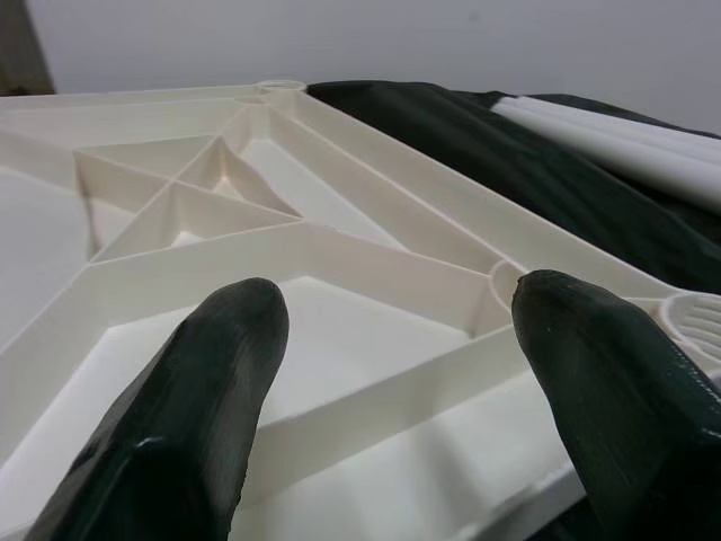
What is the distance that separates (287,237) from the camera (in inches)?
8.60

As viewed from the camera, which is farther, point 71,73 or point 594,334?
point 71,73

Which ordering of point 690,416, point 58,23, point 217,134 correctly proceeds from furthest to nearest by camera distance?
point 58,23 → point 217,134 → point 690,416

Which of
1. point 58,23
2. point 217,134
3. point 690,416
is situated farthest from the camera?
point 58,23

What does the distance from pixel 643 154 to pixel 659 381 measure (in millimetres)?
424

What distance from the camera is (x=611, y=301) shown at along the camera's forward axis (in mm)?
76

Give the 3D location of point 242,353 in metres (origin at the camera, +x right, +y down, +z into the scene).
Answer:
(-0.020, 0.014, 0.073)

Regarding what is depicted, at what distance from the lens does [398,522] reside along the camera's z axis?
148 millimetres

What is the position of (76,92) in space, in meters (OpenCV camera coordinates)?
(-0.316, -0.191, 0.489)

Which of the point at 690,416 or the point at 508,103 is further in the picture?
the point at 508,103

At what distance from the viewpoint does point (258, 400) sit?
3.27 inches

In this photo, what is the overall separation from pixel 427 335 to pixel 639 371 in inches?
5.65

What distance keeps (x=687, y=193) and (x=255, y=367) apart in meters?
0.42

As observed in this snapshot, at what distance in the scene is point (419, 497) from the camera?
0.509ft

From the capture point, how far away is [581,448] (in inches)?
3.02

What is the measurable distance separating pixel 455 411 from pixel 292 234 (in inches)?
4.29

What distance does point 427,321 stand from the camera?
0.698 feet

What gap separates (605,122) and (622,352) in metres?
0.50

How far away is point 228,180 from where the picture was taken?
1.039 ft

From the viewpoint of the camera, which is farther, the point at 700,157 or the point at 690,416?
the point at 700,157

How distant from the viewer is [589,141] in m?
0.45

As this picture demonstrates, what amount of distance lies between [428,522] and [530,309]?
0.09m

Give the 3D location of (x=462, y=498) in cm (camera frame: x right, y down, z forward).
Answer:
(3.3, 7.9, 15.6)
